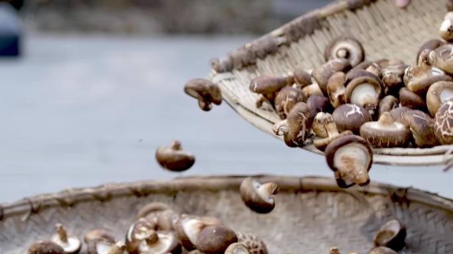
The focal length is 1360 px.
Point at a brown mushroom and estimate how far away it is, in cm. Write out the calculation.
Location: (350, 160)
Edge pixels: (344, 135), (355, 183)
Apparent span = sqrt((355 - 344)^2 + (183 - 135)^2) = 49 px
Real span: about 5.3 cm
Depth = focal length * real span / apparent span = 1360 * 5.3 / 49 = 147.1 cm
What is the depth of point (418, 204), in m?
1.874
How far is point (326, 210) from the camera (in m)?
1.929
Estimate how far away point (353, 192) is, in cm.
192.3
